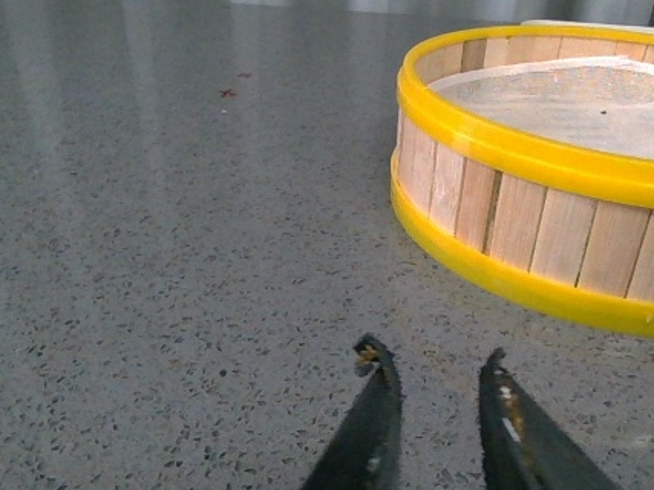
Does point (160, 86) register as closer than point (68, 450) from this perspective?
No

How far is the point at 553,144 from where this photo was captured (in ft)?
0.666

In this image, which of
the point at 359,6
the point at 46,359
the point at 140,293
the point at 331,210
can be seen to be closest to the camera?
the point at 46,359

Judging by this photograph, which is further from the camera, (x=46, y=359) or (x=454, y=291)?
(x=454, y=291)

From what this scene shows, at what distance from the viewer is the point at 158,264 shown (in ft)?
0.859

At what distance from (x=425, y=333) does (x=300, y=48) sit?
0.457m

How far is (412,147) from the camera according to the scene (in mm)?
268

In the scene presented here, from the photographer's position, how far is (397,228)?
0.289 meters

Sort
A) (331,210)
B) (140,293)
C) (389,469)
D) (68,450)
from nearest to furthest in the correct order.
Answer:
(389,469) → (68,450) → (140,293) → (331,210)

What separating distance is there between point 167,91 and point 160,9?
349 millimetres

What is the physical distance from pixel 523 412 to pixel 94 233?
0.800 feet

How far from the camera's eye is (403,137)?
28.1 centimetres

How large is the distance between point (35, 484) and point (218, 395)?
0.054 meters

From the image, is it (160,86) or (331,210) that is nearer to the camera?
(331,210)

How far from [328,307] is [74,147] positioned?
0.713 ft

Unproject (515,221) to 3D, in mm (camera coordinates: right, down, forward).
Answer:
(71, -9, 224)

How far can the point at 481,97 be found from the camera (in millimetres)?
362

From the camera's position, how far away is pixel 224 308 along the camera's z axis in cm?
23.5

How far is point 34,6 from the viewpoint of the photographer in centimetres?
77.0

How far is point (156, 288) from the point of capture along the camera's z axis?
0.246 meters

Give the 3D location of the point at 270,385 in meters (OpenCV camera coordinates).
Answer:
(-0.018, 0.045, 0.198)

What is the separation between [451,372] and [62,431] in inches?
4.78

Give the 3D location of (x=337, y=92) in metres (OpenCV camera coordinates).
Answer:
(0.009, -0.118, 0.475)
